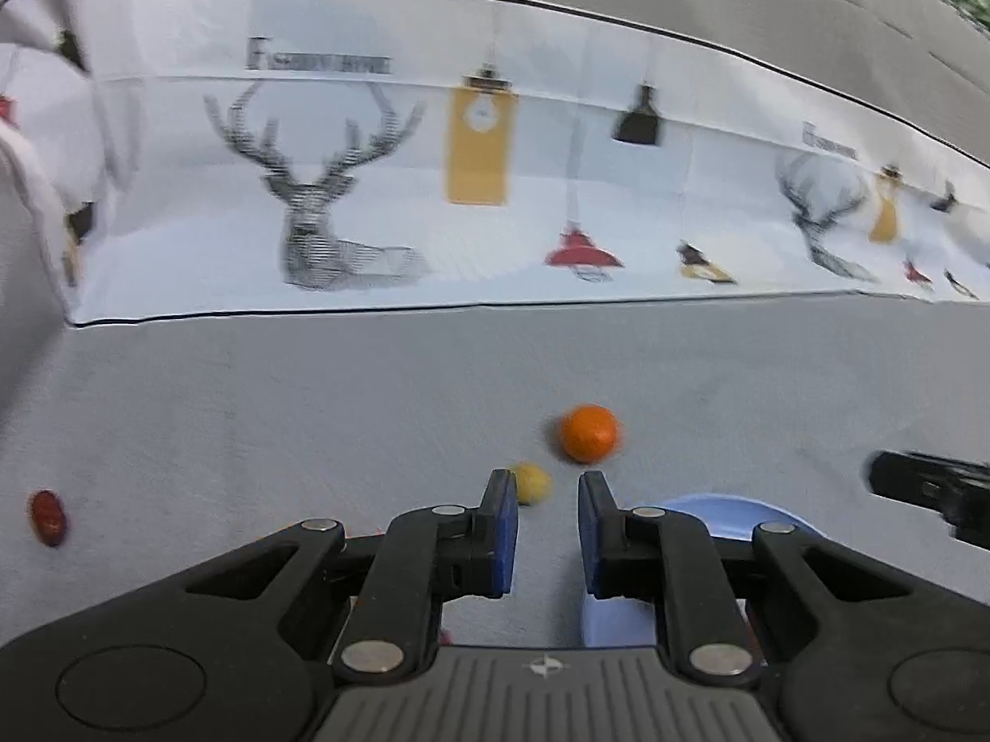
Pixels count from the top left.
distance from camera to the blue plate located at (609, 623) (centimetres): 28.5
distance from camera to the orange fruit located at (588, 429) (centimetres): 38.1
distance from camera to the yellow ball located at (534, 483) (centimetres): 34.8
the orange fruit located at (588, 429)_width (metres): 0.040
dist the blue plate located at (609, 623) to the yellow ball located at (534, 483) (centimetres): 9.8
